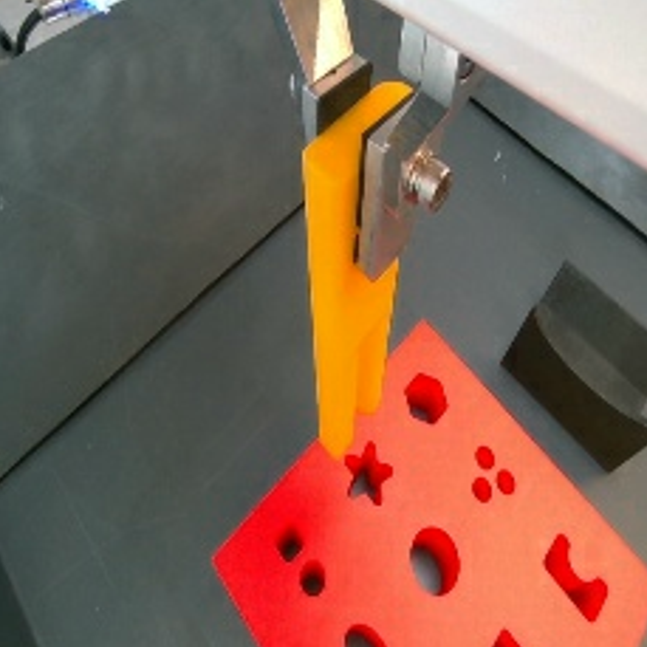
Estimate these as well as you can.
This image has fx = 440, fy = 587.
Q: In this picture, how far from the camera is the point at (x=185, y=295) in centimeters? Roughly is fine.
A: 45 centimeters
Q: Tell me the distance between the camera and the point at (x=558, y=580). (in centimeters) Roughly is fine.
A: 34 centimeters
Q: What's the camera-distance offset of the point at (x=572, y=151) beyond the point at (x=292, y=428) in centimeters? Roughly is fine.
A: 13 centimeters
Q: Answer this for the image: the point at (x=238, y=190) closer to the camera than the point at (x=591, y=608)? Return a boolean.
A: False
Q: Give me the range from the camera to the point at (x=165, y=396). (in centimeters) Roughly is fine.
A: 42 centimeters
